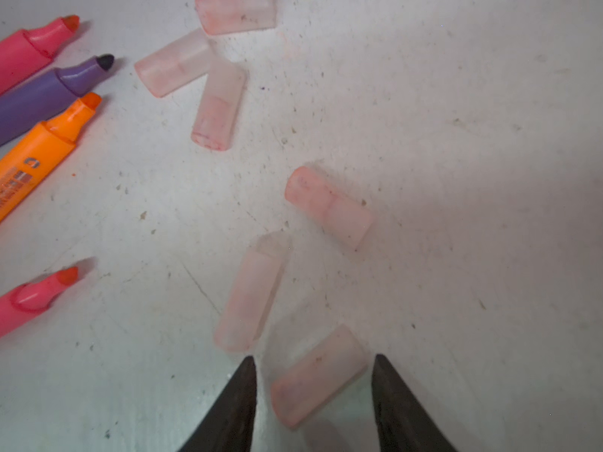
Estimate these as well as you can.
### Do the jaws appear to the left of the orange pen at (21,172)?
no

### Which vertical direction in the frame gets the purple pen at (33,98) over to the orange pen at (21,172)?
down

### For the gripper to move toward the pink pen at (10,58), is the correct image-space direction up or down?
up

### Which way does the pink pen at (10,58) need to move, left or right, to be horizontally centred in the photo?
right

### In the frame, is the purple pen at (33,98) left or right of the gripper jaws?
left

